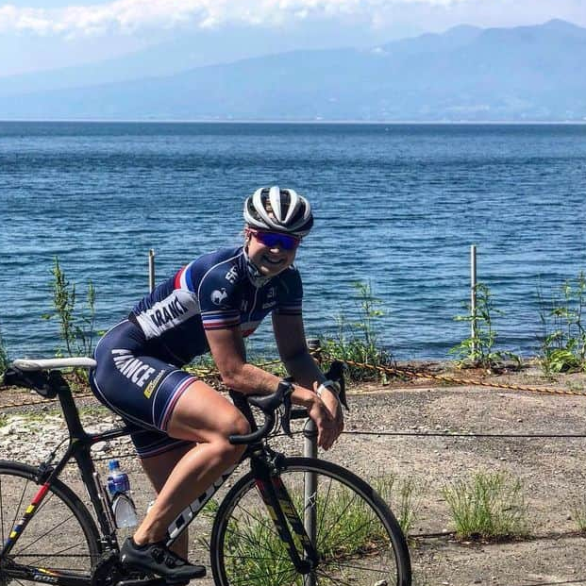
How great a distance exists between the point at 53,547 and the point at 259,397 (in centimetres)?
198

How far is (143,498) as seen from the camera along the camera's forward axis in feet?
25.8

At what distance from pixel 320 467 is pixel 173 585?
0.74 meters

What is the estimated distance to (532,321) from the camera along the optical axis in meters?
27.5

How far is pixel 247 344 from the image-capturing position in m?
18.4

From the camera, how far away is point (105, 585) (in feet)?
16.9

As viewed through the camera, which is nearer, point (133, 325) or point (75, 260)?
point (133, 325)

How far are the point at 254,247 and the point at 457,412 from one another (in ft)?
19.5

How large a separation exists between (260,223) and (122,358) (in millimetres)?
819

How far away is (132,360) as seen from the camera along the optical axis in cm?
519

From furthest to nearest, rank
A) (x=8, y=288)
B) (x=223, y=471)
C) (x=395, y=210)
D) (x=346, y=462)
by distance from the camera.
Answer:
(x=395, y=210) > (x=8, y=288) > (x=346, y=462) > (x=223, y=471)

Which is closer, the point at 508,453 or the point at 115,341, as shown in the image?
the point at 115,341

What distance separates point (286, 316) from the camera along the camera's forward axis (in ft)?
17.2

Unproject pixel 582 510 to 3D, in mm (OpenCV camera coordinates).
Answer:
(1642, 1233, 7478)

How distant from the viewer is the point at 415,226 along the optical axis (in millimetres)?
60320

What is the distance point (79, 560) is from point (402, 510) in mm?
1835

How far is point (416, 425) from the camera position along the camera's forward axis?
10.1 m

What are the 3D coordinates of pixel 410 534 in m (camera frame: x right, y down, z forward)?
(0.63, 1.30, 7.00)

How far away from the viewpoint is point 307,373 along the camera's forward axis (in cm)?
527

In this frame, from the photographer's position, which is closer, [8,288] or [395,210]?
[8,288]

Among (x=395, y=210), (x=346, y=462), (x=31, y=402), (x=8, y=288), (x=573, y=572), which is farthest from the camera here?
(x=395, y=210)

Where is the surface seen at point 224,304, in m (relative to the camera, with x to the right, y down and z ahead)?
(-0.26, 0.04, 4.97)

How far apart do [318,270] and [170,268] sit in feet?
16.4
